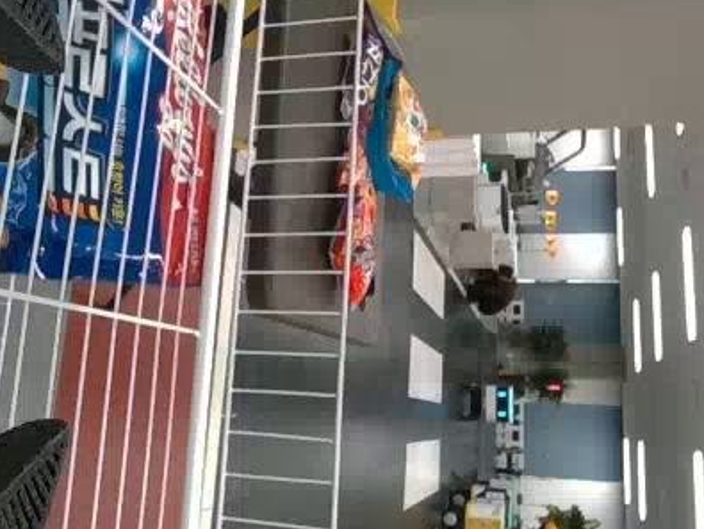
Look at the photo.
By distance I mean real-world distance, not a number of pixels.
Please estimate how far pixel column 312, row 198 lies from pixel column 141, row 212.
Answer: 79 cm
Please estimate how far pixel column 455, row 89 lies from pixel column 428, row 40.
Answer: 29 cm
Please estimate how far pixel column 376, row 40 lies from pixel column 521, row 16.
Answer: 42 cm
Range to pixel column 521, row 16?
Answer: 167 cm
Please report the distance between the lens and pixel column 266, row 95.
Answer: 110 cm
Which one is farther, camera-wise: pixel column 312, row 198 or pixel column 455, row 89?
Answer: pixel column 455, row 89
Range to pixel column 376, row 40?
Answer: 147 cm
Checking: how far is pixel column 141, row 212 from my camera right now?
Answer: 45 cm
